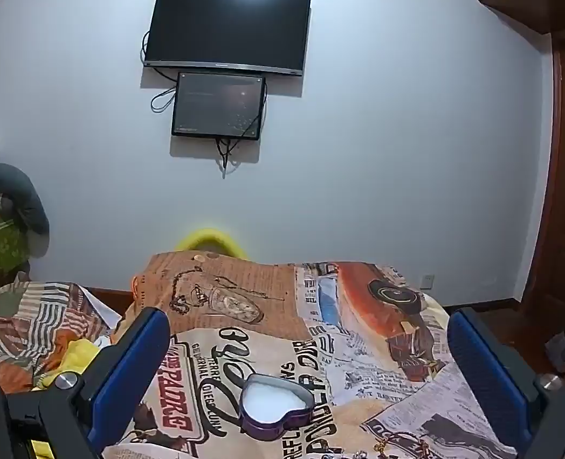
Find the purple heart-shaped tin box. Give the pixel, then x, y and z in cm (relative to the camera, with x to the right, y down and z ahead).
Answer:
[276,409], at (-1.2, 23.4, 38.7)

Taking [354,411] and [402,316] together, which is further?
[402,316]

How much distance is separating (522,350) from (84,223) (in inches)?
96.24

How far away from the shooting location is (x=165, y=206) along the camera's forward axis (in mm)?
1491

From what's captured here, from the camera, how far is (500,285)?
1.925m

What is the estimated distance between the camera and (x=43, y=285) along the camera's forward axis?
898 mm

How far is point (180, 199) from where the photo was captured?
4.900 feet

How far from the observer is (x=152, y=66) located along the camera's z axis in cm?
127.3

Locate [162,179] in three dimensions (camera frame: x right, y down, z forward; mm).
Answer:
(-559, -228, 1458)

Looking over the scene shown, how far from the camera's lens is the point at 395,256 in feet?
5.664

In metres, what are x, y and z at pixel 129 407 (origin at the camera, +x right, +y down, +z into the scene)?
(-0.045, 0.052, 0.079)

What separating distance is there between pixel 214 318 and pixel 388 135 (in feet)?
4.286

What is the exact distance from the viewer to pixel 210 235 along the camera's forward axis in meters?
1.516

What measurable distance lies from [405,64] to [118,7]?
1495 millimetres

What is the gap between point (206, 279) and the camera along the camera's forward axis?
76.9 cm

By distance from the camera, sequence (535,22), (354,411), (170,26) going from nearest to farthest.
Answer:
(354,411), (170,26), (535,22)

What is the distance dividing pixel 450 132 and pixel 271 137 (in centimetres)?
98.5

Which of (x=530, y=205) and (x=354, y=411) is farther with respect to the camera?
(x=530, y=205)
